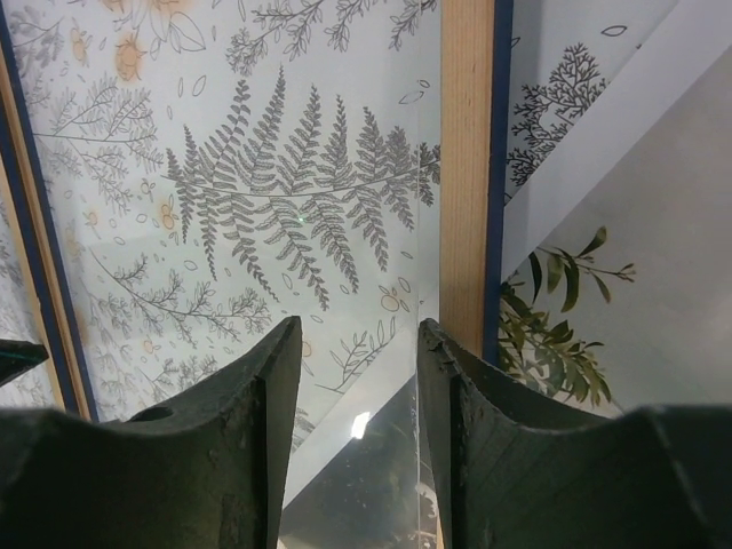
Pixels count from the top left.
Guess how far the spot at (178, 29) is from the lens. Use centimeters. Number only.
20.4

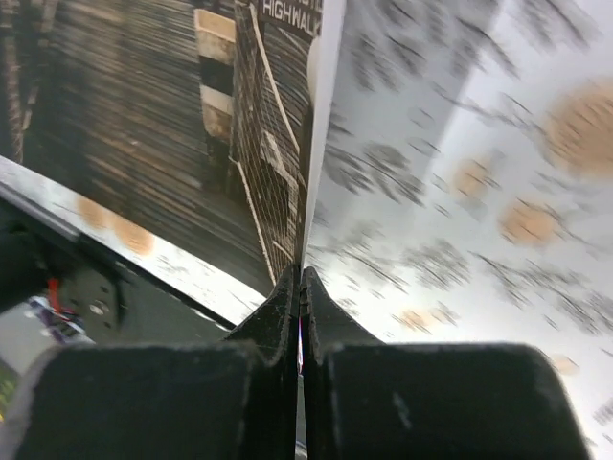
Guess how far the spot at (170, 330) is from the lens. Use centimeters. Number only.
28.4

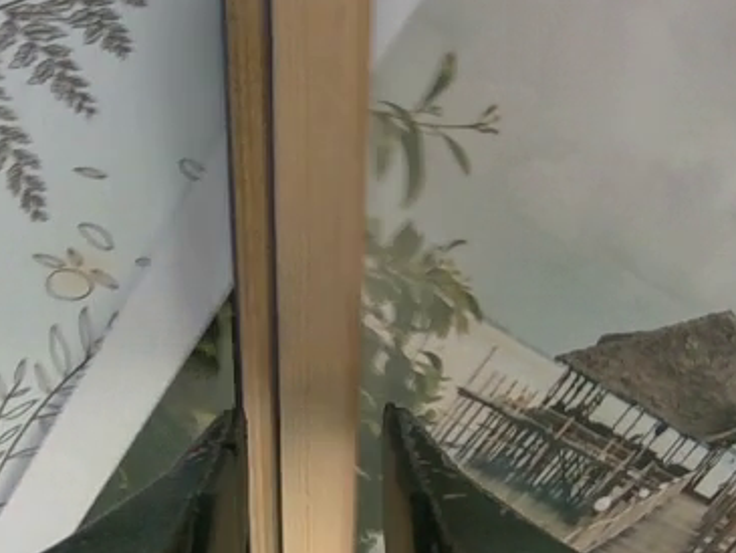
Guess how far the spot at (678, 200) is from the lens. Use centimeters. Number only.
17.5

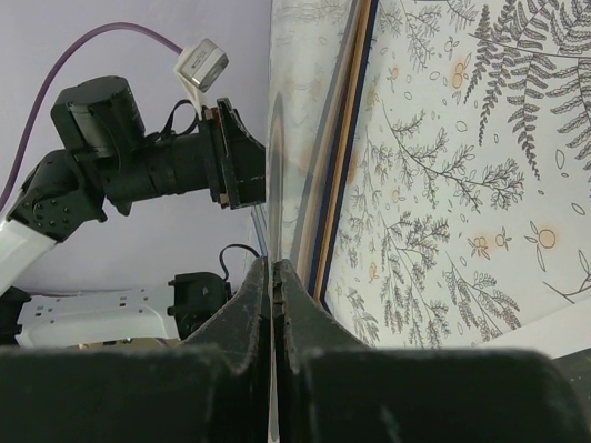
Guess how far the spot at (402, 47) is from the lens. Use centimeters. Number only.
30.6

